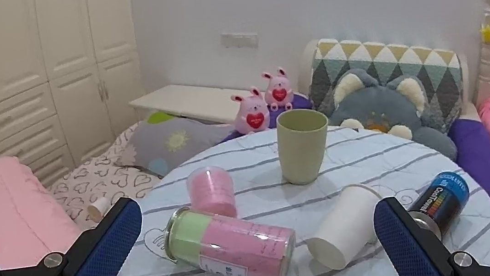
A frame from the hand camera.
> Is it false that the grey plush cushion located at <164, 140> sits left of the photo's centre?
no
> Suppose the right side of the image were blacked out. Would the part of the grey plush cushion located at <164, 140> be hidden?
no
